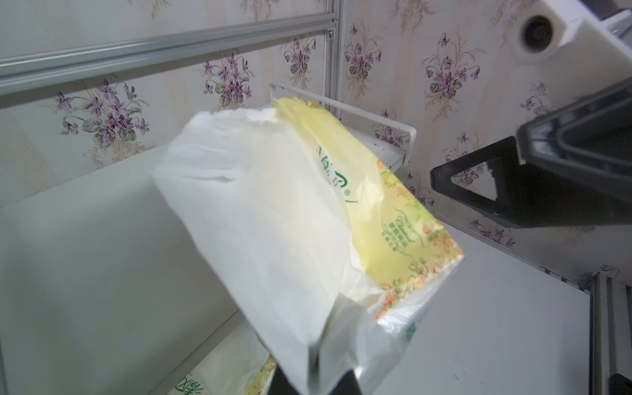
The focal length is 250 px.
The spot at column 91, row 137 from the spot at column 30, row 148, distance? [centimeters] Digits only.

6.9

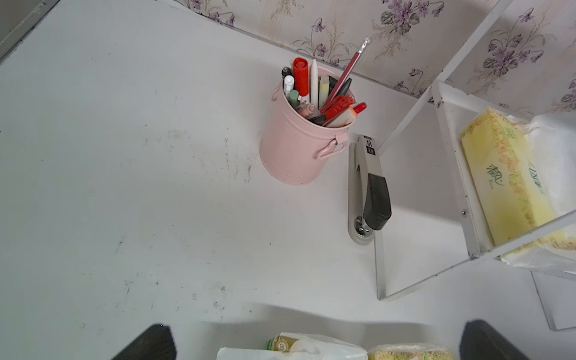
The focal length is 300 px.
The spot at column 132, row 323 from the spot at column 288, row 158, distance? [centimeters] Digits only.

21.4

